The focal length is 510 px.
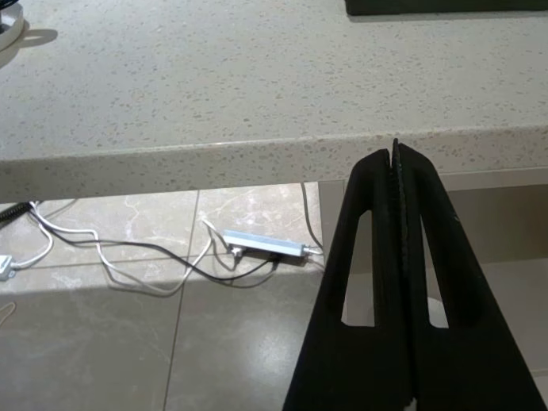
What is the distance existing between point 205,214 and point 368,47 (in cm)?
115.6

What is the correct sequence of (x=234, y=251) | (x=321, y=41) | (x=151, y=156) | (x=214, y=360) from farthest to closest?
(x=234, y=251), (x=214, y=360), (x=321, y=41), (x=151, y=156)

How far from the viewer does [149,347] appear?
1.26 metres

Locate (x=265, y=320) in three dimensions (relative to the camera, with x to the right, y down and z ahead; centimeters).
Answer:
(-1.4, 27.4, 125.8)

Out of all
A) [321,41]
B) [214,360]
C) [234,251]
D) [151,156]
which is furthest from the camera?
[234,251]

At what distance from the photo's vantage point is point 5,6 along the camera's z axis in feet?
1.50

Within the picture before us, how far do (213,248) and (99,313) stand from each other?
12.24 inches

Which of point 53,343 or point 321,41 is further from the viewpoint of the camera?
point 53,343

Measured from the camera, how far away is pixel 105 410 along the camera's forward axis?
117.6 cm

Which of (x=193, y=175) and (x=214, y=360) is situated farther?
(x=214, y=360)

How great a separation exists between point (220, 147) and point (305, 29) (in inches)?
5.62

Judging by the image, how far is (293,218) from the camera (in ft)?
4.71

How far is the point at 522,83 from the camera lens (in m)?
0.34

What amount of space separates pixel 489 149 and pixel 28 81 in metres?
0.32

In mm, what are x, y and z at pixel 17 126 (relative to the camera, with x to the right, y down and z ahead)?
(-162, -51, 355)

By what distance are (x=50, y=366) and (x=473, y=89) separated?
1194mm

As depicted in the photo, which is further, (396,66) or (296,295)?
(296,295)

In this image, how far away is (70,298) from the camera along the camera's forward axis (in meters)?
1.37

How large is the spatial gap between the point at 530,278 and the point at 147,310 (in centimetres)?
92.5

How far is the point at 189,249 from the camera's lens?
1.43 m

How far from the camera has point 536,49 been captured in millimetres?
367

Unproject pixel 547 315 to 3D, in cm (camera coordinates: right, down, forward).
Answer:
(36.9, 15.0, 65.2)

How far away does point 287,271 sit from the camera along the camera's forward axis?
133.1 cm
